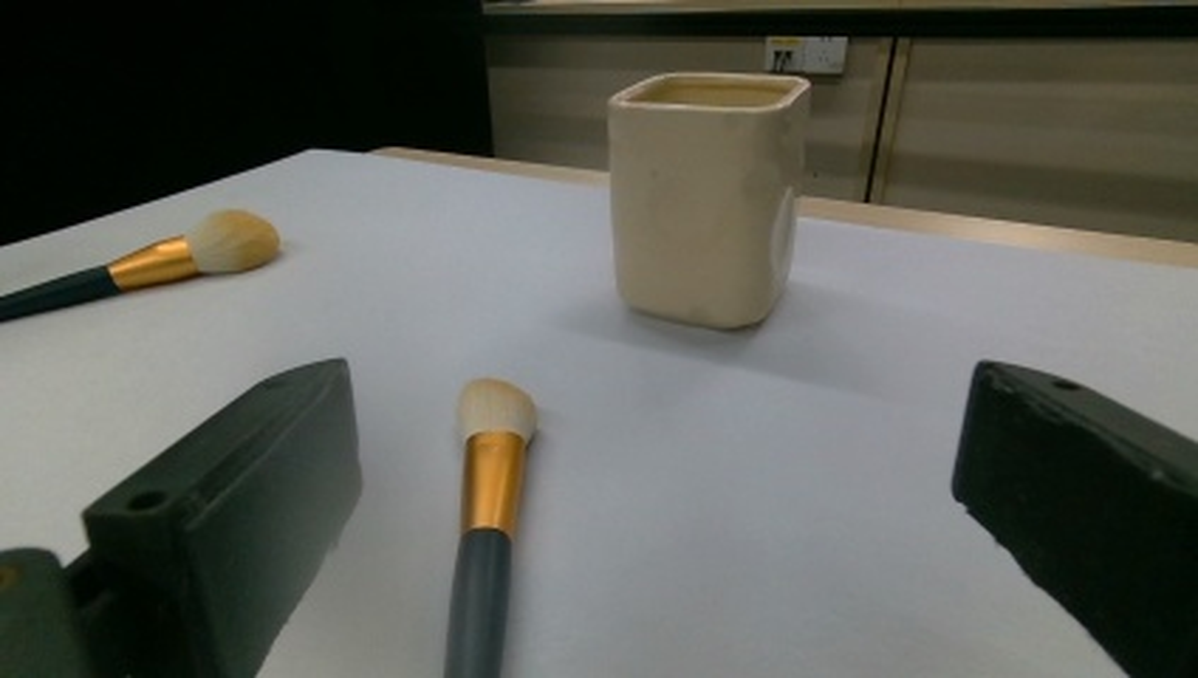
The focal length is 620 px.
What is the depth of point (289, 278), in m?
0.392
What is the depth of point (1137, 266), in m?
0.343
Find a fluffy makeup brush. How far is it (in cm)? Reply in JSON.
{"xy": [230, 244], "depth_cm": 39.4}
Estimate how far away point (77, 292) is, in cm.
37.1
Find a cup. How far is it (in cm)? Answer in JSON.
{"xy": [704, 128], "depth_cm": 25.6}
